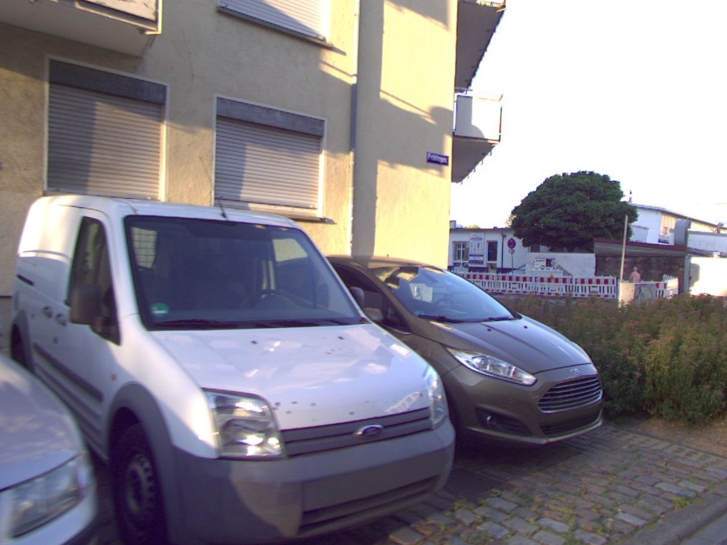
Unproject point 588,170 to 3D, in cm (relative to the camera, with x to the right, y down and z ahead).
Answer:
(1384, -601, 3784)

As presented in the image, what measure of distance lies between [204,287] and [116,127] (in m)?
4.41

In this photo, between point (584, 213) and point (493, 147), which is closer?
point (493, 147)

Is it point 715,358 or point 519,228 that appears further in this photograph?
point 519,228

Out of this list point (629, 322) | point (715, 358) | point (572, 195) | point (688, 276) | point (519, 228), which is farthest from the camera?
point (519, 228)

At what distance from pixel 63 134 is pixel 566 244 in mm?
35320

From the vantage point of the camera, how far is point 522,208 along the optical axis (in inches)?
1495

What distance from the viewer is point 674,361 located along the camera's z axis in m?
5.99

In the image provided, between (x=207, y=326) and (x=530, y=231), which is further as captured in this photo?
(x=530, y=231)

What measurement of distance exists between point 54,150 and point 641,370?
23.8 ft

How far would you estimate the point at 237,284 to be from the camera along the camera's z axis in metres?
5.07

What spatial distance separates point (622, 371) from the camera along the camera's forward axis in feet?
19.9

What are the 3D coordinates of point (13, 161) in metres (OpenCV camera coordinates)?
(-4.16, -1.27, 7.34)

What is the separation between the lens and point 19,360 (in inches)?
120

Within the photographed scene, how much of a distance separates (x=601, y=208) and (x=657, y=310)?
27362mm

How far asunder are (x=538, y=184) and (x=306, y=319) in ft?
119

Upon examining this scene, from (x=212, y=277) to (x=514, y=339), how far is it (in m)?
2.38

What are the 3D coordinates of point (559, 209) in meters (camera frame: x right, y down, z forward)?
(11.34, -3.49, 35.53)

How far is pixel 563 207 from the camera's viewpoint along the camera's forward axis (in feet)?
117

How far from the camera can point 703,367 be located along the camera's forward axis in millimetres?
5942

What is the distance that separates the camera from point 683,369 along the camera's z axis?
19.2 ft

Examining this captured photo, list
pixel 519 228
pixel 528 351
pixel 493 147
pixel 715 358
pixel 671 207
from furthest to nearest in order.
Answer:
pixel 671 207 → pixel 519 228 → pixel 493 147 → pixel 715 358 → pixel 528 351

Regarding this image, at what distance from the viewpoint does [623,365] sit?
6.04 m
